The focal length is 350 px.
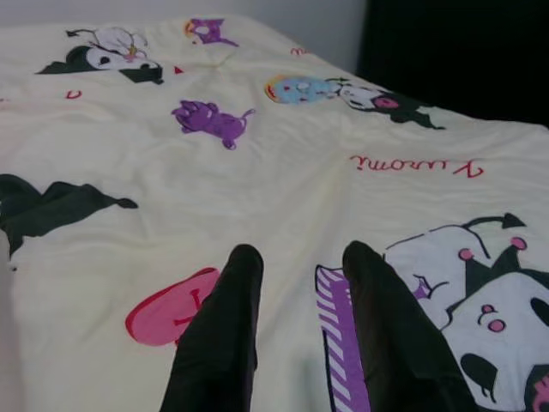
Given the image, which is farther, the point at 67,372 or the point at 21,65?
the point at 21,65

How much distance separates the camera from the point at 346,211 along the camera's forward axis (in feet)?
1.088

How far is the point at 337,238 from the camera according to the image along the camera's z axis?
299 mm

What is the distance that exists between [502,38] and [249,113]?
0.741 meters

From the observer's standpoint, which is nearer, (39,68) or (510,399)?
(510,399)

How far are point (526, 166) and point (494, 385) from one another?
0.282 m

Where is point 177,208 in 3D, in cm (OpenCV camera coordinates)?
(-9.2, 0.3, 32.5)

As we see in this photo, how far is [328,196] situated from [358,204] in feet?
0.102

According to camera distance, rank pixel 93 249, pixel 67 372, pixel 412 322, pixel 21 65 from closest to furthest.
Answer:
pixel 412 322
pixel 67 372
pixel 93 249
pixel 21 65

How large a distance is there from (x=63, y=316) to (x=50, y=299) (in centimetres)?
2.0

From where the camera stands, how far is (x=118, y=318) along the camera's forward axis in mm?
227

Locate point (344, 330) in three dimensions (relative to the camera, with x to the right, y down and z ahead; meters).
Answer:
(0.044, 0.082, 0.227)

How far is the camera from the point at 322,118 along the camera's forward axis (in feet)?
1.645

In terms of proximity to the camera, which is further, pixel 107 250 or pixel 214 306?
pixel 107 250

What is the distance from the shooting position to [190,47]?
2.291 feet

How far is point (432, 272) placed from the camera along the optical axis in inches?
10.81

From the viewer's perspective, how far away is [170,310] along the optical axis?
23.5cm

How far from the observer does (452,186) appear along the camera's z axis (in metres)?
0.378

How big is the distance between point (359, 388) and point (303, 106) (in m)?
0.415

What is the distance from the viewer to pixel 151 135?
41.8 cm

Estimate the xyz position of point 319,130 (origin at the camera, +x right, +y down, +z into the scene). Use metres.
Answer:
(0.057, -0.100, 0.474)

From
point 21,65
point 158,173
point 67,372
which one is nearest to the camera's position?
point 67,372

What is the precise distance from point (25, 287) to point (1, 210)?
104 millimetres
